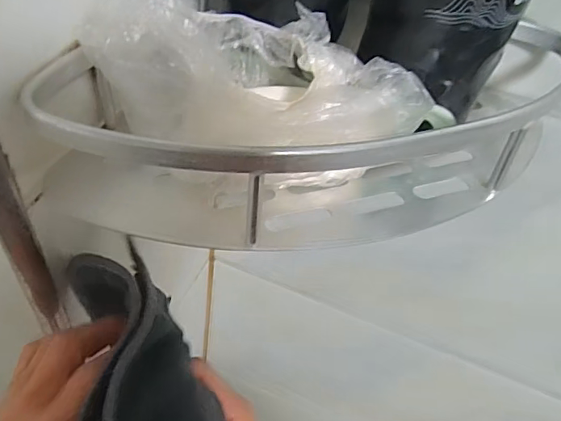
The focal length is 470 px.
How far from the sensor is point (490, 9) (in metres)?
0.220

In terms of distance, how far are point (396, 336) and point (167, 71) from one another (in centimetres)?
47.8

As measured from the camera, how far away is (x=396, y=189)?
24.2cm

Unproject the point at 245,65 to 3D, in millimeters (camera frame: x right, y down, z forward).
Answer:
(-18, -72, 231)

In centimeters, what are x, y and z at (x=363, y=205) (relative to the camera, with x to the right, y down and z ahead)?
(3.9, -0.2, 23.3)

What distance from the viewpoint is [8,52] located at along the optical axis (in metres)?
0.165

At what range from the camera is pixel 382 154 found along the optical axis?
186 millimetres

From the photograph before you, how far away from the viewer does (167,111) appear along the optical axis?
0.623 ft

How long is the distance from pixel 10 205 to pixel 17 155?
0.024m

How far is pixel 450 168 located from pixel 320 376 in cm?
61.7

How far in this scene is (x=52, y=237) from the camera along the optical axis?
263mm

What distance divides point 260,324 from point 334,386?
0.530 ft

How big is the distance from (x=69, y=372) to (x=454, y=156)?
9.08 inches

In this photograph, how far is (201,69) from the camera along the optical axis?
17.6 centimetres

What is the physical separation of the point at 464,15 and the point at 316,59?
0.072 m

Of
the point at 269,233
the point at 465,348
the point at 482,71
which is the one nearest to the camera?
the point at 269,233

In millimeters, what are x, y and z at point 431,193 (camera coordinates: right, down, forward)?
(74, -8, 244)

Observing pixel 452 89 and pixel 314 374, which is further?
pixel 314 374

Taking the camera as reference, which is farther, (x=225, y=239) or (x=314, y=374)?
(x=314, y=374)

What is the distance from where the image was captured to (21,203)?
0.204 metres

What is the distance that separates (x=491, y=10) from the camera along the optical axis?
22.1cm

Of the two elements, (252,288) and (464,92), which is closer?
(464,92)

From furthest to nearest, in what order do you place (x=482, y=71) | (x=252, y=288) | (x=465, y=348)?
(x=252, y=288), (x=465, y=348), (x=482, y=71)
